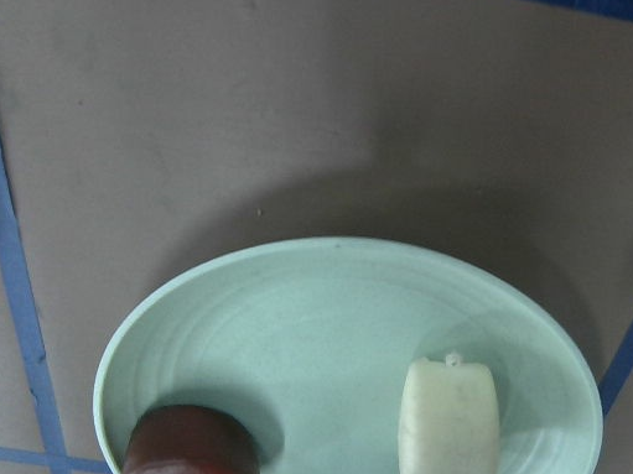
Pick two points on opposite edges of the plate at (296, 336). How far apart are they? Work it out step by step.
Physical size ~ 18.9 cm
Edge pixels: (94, 410), (600, 410)
Size in the image = 600 - 94 = 506 px
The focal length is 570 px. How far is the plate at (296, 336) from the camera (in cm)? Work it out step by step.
Distance from the camera = focal length * physical size / size in the image = 570 * 18.9 / 506 = 21.3 cm
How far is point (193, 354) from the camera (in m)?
0.229
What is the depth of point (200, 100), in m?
0.177
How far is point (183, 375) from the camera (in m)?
0.235
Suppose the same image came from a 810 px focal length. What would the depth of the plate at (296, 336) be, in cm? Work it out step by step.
Distance from the camera = focal length * physical size / size in the image = 810 * 18.9 / 506 = 30.3 cm
